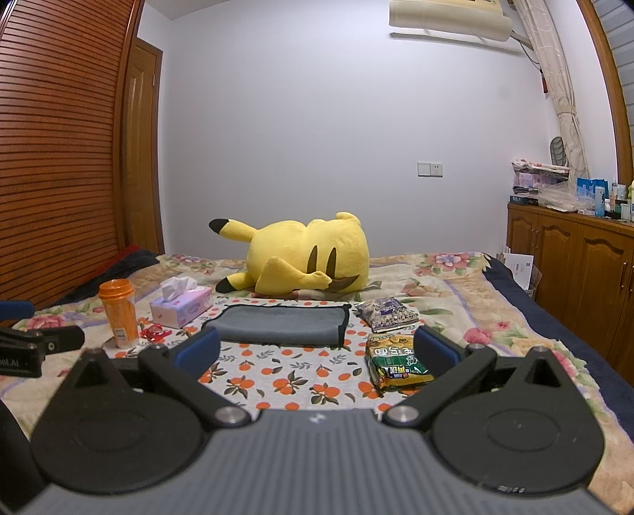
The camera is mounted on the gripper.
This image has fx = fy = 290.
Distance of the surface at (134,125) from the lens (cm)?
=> approx. 163.7 centimetres
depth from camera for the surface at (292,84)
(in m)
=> approx. 1.761 metres
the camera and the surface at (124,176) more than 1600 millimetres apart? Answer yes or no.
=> no
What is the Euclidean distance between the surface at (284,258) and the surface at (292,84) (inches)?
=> approx. 59.1 inches
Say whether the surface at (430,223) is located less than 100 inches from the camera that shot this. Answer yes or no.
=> yes
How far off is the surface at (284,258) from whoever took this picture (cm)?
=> approx. 87.0 centimetres
